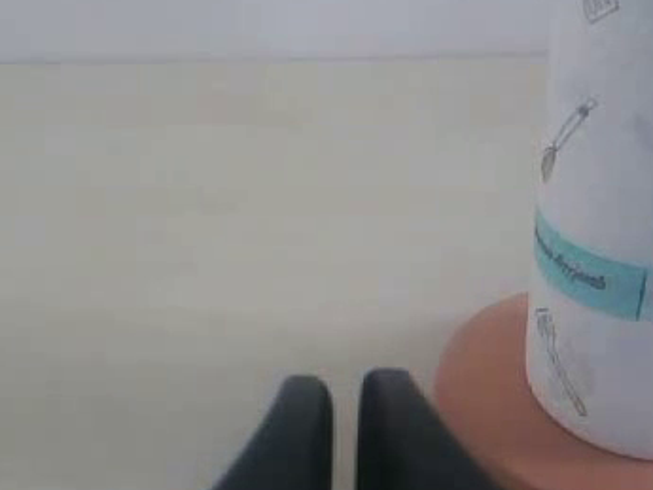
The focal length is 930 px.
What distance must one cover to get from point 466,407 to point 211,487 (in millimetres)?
99

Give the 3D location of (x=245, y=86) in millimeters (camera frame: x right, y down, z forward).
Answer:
(-57, -111, 648)

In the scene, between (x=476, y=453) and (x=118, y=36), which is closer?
(x=476, y=453)

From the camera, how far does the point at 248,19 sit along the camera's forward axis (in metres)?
0.665

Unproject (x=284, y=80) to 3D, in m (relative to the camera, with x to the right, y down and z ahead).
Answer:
(-0.029, -0.116, 0.653)

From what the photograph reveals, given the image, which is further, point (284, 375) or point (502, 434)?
point (284, 375)

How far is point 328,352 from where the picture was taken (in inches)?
16.08

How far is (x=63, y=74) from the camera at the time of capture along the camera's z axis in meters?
0.669

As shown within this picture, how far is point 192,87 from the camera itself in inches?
25.50

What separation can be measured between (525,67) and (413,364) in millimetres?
331

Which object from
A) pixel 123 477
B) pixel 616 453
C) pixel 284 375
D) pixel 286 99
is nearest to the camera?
pixel 616 453

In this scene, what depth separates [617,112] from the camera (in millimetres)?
241

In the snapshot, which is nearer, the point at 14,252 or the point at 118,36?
the point at 14,252

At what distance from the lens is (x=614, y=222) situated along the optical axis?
0.259 metres

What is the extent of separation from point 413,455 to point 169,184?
458mm

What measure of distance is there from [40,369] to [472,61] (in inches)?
15.64

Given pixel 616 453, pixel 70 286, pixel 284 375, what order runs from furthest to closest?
pixel 70 286 → pixel 284 375 → pixel 616 453

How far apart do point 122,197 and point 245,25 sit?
20.2 centimetres

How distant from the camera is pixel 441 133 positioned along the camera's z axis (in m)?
0.580

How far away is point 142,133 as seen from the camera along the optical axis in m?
0.590

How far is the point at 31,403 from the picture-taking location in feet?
1.275

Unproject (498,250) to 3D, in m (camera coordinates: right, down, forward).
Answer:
(0.087, 0.003, 0.471)

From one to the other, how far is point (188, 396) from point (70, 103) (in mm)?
310
